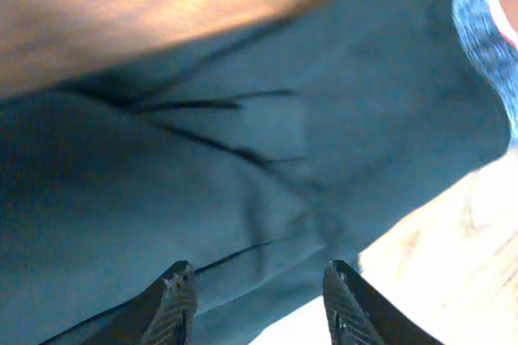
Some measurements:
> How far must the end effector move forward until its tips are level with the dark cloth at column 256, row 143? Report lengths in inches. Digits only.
5.2
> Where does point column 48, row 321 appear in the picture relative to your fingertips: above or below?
below
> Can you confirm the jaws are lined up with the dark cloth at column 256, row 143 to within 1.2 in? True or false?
true
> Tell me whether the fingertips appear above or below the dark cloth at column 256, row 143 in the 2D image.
below
